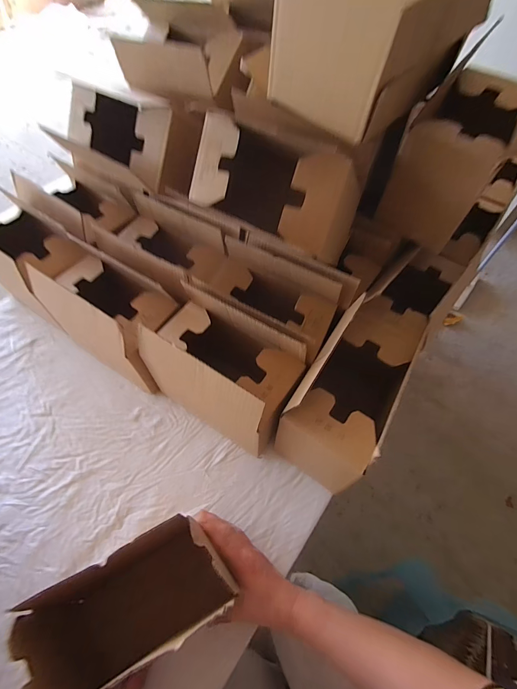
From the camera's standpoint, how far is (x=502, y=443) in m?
1.386

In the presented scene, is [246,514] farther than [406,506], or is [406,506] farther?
[406,506]

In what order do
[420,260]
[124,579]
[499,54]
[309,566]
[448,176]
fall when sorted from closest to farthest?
[124,579], [448,176], [420,260], [309,566], [499,54]

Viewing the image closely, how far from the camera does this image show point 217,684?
1.356 feet

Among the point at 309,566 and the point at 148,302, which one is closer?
the point at 148,302

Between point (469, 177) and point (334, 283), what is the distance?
0.244m

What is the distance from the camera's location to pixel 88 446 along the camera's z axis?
58.9 centimetres

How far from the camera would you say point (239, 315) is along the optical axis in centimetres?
48.8

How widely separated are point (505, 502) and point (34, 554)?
141.1cm

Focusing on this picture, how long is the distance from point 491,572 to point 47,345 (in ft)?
4.726

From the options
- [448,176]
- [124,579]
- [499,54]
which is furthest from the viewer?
[499,54]

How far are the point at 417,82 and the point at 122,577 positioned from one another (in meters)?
0.741

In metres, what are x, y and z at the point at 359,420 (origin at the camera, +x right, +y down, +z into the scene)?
(0.134, 0.100, 0.442)

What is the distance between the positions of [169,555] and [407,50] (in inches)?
26.46

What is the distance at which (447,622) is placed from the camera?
0.689 metres

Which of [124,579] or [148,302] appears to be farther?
[148,302]

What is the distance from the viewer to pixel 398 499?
1199 millimetres

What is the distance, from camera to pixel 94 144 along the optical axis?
1.887ft

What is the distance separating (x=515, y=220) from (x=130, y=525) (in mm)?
1777

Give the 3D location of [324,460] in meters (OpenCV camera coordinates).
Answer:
(0.093, 0.166, 0.474)

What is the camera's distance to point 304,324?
54.1cm

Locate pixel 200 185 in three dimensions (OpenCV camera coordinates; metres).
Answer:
(-0.090, -0.244, 0.496)

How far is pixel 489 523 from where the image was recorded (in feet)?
3.667
